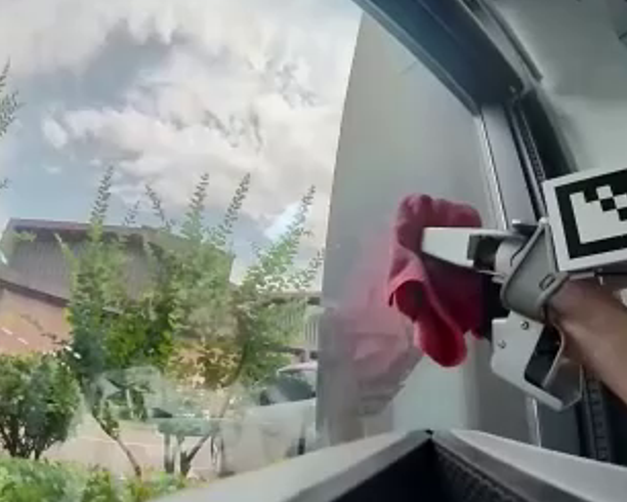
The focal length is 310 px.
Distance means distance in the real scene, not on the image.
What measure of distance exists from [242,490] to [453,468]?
63 mm

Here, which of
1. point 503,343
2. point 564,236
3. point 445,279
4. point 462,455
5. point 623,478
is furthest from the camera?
point 445,279

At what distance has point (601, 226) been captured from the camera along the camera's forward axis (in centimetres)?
12.2

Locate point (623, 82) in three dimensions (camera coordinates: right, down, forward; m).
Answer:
(0.561, -0.359, 0.363)

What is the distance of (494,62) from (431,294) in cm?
54.7

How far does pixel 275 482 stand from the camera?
0.073 metres

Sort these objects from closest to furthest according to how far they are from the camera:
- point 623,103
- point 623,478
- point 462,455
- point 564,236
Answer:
point 623,478 → point 462,455 → point 564,236 → point 623,103

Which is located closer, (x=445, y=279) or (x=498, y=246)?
(x=498, y=246)

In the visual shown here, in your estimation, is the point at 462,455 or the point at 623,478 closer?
the point at 623,478

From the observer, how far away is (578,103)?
0.448 metres

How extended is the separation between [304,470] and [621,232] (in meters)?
0.188

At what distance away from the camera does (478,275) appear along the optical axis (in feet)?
0.755

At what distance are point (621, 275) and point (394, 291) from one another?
0.170 metres

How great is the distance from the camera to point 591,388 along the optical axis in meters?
0.259

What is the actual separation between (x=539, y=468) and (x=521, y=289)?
127 millimetres

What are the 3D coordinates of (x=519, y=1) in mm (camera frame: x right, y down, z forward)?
(573, -834, 697)

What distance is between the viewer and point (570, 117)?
45.9cm

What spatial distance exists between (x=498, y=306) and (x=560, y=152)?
44.7 centimetres

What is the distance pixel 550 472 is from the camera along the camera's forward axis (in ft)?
0.169

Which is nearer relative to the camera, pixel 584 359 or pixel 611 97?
pixel 584 359

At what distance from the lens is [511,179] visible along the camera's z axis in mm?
467

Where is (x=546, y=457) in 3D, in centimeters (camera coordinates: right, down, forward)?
(6.3, 6.2, 6.1)

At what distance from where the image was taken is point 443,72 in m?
0.564
